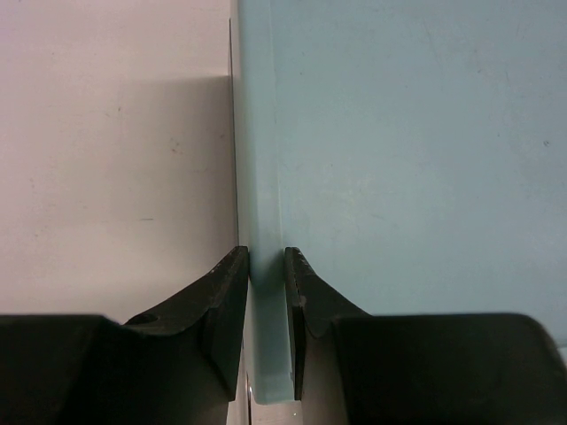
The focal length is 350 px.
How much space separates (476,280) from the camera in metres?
0.192

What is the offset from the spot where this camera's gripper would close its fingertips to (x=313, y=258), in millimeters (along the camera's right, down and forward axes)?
(20, 6, 36)

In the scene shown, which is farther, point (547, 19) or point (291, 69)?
point (547, 19)

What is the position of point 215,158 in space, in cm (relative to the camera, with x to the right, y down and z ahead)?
(-6.4, -5.3, 31.3)

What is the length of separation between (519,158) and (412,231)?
86 millimetres

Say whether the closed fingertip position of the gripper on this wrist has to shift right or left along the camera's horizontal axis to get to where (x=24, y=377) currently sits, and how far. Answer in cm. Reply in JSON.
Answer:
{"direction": "left", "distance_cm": 1.7}

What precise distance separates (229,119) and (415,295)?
0.732 feet

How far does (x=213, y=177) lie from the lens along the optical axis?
312mm

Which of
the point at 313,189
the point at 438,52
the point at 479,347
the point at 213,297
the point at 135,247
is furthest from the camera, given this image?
the point at 135,247

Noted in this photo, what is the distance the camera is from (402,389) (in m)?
0.030

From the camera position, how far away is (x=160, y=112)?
309 mm

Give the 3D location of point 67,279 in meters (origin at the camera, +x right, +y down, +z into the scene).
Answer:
(-0.180, 0.051, 0.283)

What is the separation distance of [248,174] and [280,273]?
0.042 metres

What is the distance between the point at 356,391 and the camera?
1.29 inches

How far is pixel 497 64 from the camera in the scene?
216 millimetres

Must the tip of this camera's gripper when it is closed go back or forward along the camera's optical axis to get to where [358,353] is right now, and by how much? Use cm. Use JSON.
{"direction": "back", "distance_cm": 11.8}

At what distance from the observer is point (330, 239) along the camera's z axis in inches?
7.35

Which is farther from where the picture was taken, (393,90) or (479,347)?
(393,90)

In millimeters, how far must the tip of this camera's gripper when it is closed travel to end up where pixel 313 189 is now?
54

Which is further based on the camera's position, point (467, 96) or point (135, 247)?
point (135, 247)

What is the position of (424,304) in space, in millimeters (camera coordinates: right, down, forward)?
(76, 47, 188)

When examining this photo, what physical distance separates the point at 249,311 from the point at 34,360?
0.110 m

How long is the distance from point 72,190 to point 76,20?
15.3cm

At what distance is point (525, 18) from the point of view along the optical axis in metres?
0.224

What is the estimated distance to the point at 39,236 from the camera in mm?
283

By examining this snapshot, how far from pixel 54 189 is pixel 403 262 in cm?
28.1

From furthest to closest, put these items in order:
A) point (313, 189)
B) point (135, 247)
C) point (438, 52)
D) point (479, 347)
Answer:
point (135, 247) → point (438, 52) → point (313, 189) → point (479, 347)
